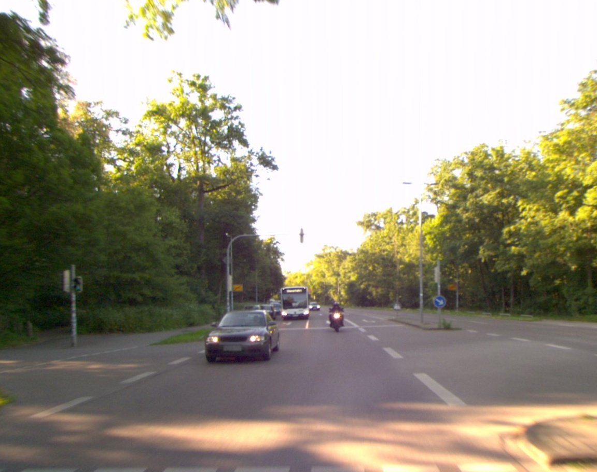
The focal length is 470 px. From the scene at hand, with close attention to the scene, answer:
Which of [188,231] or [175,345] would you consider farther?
[188,231]

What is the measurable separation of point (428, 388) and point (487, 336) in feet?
41.6

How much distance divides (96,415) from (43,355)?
11286 millimetres

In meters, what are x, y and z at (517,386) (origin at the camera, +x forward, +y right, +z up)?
(8.37, 4.16, -2.83)

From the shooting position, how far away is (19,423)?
7028 millimetres

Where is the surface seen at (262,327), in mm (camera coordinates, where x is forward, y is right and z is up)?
(14442, -1095, -2838)

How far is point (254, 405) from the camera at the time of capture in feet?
24.5

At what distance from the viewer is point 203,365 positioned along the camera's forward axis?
12828mm

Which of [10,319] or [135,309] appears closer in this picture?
[10,319]

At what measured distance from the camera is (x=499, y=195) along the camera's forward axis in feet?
133

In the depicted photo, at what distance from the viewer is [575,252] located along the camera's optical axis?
28442mm

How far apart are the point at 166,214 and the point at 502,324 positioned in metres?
29.1

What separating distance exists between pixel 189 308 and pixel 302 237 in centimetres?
1212

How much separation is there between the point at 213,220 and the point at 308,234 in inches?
1092

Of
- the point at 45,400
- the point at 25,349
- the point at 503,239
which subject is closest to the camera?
the point at 45,400

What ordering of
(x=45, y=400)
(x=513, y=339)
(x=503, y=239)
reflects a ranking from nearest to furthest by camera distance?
(x=45, y=400) → (x=513, y=339) → (x=503, y=239)

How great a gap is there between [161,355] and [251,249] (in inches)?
1405

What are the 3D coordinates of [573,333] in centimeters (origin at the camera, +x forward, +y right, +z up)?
(2004, 1243, -434)

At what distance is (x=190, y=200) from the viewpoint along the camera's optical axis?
55.7m

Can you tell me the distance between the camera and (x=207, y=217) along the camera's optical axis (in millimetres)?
47103

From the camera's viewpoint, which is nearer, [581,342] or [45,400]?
[45,400]

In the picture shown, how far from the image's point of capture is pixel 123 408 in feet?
25.2

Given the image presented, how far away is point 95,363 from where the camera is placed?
13.8 meters
